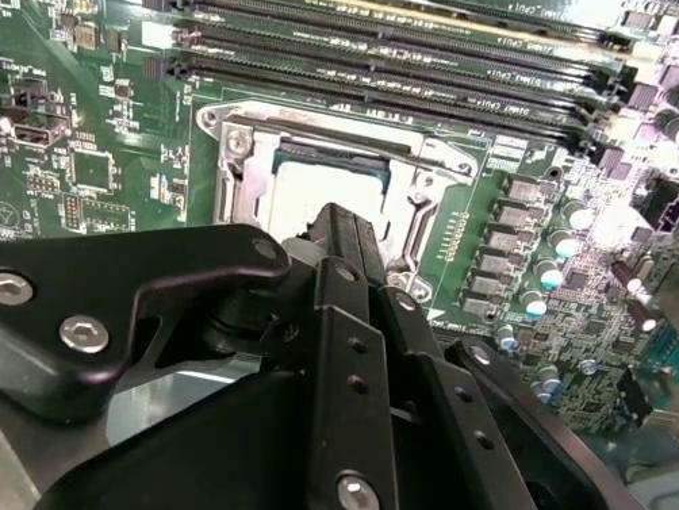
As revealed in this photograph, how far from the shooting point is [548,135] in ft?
0.617

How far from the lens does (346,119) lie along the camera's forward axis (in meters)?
0.190

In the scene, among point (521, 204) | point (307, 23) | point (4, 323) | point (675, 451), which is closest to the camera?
point (4, 323)

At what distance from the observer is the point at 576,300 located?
0.226m

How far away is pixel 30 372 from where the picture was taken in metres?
0.063

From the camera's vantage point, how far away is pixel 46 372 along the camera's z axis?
6.3 cm

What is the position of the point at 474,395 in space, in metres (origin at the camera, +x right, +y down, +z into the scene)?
(0.023, 0.024, 0.094)

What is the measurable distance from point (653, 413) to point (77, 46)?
10.25 inches

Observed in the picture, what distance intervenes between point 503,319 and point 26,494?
0.203 meters

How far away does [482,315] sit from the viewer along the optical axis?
23.2 centimetres

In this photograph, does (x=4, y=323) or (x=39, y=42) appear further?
(x=39, y=42)

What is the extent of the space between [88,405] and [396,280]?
161 millimetres

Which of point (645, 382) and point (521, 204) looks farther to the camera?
point (645, 382)

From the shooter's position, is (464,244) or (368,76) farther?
(464,244)

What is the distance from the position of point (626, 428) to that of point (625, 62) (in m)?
0.174

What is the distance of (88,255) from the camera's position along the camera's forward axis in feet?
0.271

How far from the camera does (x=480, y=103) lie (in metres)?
0.186

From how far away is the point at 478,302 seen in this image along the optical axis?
0.725 ft

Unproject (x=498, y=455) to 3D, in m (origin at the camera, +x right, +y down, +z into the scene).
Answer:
(0.024, 0.030, 0.081)

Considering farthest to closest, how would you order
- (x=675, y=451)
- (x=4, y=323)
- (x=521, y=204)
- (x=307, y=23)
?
(x=675, y=451), (x=521, y=204), (x=307, y=23), (x=4, y=323)

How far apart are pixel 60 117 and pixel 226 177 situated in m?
0.067

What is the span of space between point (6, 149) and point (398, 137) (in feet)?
0.498

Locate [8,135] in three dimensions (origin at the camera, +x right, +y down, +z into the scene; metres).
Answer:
(-0.128, -0.046, 0.200)
